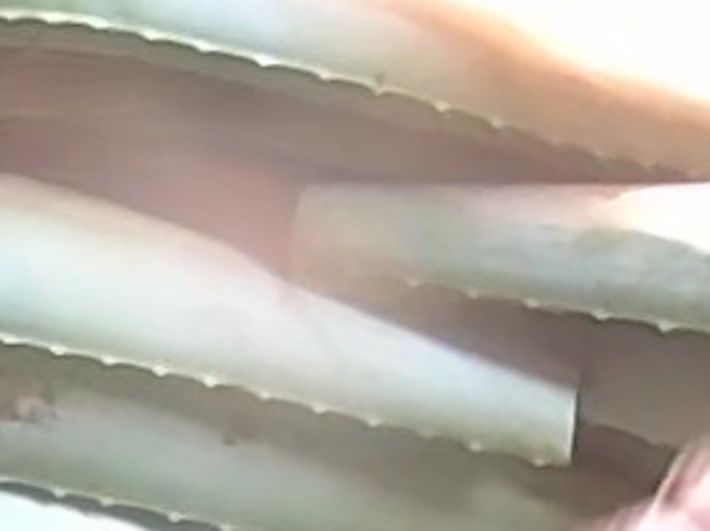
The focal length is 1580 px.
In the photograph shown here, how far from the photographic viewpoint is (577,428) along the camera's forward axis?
593 mm

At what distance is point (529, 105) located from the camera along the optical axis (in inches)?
24.71

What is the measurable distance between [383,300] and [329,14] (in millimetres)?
110

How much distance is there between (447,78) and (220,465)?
172 mm

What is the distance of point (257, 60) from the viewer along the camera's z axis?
0.597 m

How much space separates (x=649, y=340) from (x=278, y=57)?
176 mm

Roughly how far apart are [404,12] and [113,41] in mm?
112

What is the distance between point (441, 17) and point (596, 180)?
8.9 centimetres

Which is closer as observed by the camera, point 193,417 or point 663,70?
point 193,417

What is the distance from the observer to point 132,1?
1.943 ft

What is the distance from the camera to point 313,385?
1.922 feet

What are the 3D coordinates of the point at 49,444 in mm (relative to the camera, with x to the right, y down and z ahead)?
(-113, 66, 581)

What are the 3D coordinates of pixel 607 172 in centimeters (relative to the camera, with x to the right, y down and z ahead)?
(10.0, -3.7, 63.4)

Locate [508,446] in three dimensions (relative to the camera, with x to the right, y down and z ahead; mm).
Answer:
(57, 67, 583)

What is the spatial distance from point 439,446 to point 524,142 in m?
0.126

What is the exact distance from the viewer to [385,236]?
60.6cm

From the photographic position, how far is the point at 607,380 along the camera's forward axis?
0.607 m

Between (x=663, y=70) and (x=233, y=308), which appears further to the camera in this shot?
(x=663, y=70)

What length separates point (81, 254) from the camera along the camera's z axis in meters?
0.590

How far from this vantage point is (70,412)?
1.915 feet
